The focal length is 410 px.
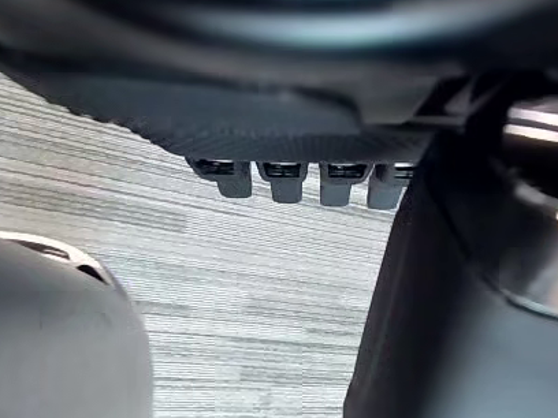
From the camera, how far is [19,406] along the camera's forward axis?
0.423 ft

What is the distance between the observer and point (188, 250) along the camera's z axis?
57.1 centimetres

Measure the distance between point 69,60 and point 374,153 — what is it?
42 mm

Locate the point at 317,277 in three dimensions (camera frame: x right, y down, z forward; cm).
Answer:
(6.1, 10.8, 62.3)

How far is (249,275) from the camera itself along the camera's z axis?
592 mm

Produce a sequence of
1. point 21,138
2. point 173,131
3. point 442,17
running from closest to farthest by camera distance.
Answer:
point 442,17 < point 173,131 < point 21,138

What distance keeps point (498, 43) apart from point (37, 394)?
0.16 meters

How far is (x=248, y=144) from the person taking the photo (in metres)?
0.07

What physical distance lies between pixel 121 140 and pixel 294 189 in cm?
49.1

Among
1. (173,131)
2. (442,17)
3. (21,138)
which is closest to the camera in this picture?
(442,17)

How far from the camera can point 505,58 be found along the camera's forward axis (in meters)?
0.04

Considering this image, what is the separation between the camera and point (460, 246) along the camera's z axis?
40mm

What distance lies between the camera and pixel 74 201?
0.54 metres

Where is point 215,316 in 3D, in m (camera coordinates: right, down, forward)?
(-0.088, 0.151, 0.568)

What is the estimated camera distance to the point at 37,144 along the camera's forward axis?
1.762 feet

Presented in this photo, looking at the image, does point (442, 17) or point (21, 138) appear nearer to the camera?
point (442, 17)

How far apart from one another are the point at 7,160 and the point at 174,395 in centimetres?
35.4

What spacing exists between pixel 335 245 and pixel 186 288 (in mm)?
236

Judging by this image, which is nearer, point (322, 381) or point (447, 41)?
point (447, 41)

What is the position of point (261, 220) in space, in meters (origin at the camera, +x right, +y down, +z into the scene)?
(-0.024, 0.018, 0.610)

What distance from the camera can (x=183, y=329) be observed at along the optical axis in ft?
1.81

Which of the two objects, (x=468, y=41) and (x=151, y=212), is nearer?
(x=468, y=41)

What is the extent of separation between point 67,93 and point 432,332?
0.06m
